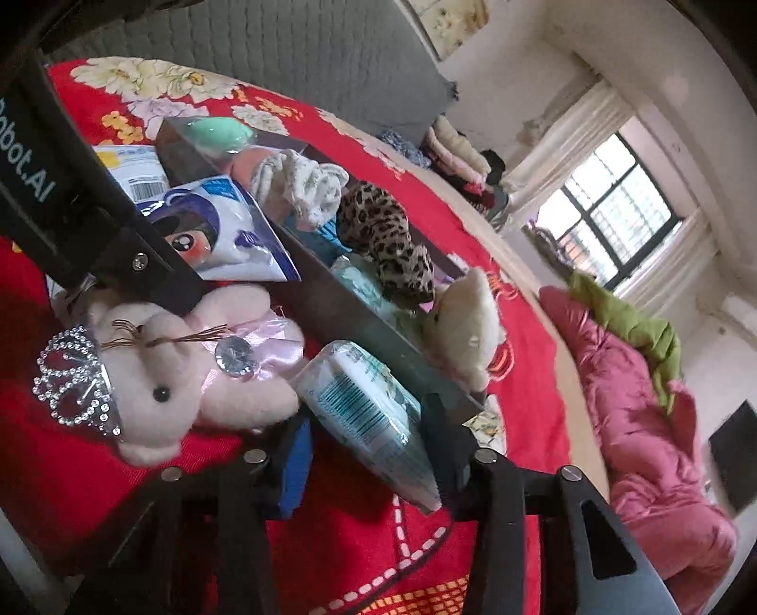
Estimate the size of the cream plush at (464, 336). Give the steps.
Actual size ≈ 5.6 cm
Endpoints: (447, 287), (483, 390)
Apparent size = √((483 − 447)² + (390 − 287)²) = 109 px
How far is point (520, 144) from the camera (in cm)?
215.1
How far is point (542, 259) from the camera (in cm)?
250.8
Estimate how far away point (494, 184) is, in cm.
222.2
